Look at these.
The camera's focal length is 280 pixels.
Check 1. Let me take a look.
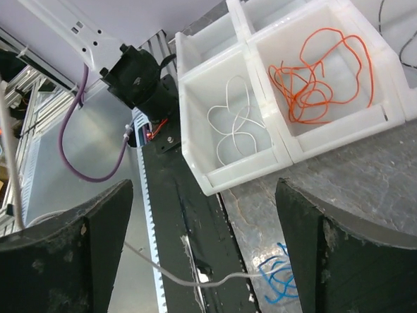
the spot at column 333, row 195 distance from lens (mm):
310
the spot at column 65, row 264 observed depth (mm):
80
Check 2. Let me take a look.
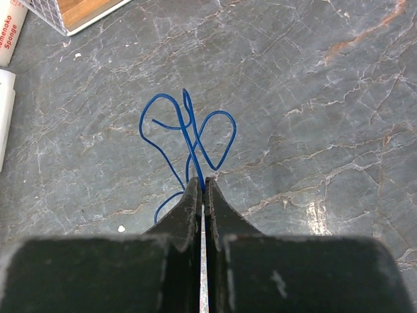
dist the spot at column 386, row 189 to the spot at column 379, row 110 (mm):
64
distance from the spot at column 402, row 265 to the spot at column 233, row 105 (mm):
184
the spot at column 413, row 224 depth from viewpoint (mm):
207
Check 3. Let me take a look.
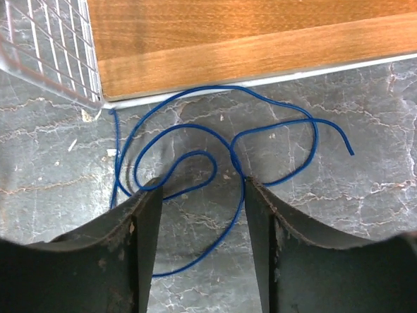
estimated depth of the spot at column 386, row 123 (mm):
157
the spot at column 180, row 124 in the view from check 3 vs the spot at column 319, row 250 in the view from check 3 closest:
spot at column 319, row 250 in the view from check 3
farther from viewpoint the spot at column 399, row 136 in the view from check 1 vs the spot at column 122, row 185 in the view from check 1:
spot at column 399, row 136 in the view from check 1
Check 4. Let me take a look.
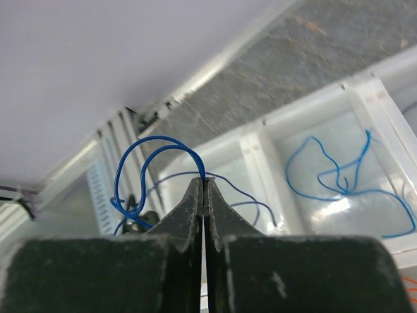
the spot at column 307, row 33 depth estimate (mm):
379
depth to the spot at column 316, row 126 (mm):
330
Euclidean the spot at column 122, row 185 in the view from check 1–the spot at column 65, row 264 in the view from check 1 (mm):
58
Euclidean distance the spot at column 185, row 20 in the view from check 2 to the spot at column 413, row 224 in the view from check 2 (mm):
272
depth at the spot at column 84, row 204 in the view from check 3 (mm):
153
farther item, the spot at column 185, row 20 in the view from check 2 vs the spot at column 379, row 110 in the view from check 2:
spot at column 185, row 20 in the view from check 2
